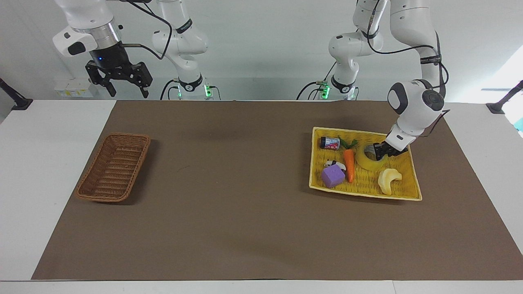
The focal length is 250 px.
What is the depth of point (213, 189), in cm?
96.3
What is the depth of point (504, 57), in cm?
179.9
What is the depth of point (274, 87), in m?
2.011
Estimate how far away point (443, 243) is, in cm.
85.4
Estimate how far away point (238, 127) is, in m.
1.146
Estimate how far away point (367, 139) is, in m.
1.051
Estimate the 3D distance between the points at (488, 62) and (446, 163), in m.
1.367
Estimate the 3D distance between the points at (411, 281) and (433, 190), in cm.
37.0
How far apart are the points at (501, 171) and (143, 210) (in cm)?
142.3
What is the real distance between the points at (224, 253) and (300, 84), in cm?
147.4
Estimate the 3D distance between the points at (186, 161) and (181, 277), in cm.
43.6
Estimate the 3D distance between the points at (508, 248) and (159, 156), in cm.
131.4
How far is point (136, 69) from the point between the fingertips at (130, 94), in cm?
11.1
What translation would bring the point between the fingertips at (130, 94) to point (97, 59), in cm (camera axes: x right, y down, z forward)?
-0.5, -5.4, -13.3
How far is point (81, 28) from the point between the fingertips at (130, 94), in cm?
21.8
